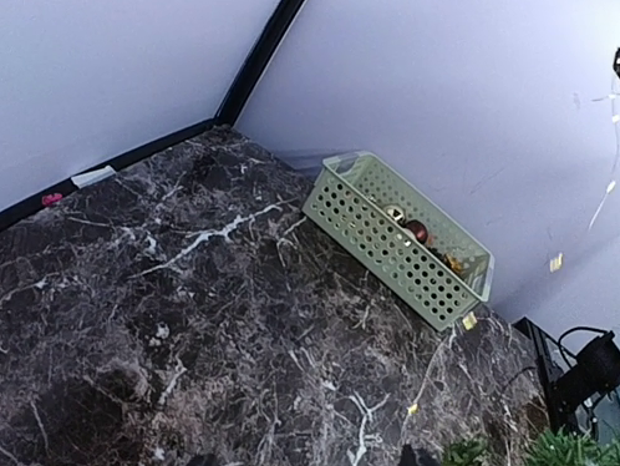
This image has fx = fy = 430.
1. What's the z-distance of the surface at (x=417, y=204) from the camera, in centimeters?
73.6
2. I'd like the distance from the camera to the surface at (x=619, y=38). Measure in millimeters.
553
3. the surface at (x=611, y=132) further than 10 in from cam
Yes.
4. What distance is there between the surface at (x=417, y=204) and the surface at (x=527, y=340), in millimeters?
341
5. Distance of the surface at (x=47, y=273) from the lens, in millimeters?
308
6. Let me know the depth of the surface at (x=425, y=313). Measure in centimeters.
57.2
